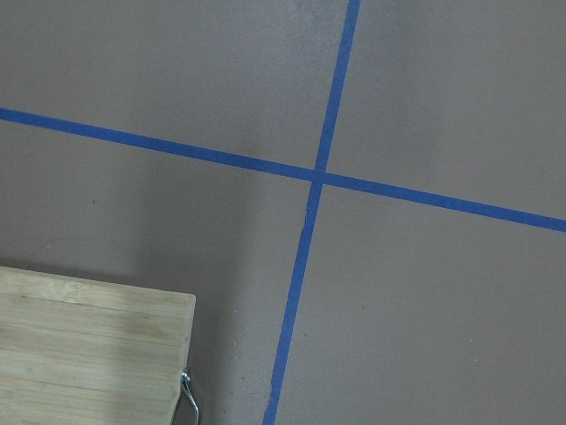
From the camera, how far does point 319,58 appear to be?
1.223 ft

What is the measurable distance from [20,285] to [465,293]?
0.377 m

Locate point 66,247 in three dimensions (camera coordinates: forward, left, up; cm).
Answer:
(36.8, 18.8, -3.1)

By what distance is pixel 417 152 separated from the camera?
0.371 metres

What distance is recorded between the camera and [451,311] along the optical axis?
368 millimetres

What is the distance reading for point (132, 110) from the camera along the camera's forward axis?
1.218ft

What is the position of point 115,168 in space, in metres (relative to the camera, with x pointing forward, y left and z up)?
(0.370, 0.146, 0.039)

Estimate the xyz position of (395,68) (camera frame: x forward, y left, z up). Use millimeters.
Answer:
(373, -99, 127)

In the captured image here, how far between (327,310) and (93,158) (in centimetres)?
24.3

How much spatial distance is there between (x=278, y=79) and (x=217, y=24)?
0.073 m

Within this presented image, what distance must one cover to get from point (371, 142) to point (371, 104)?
33mm

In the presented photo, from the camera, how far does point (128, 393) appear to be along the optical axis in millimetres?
346

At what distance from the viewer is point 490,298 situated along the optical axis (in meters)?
0.368

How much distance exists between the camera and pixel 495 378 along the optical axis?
14.42 inches

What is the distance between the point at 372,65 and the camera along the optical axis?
373 mm

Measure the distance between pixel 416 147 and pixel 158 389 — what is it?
300 mm

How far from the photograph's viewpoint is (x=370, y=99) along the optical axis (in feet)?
1.220

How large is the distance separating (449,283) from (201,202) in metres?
0.228
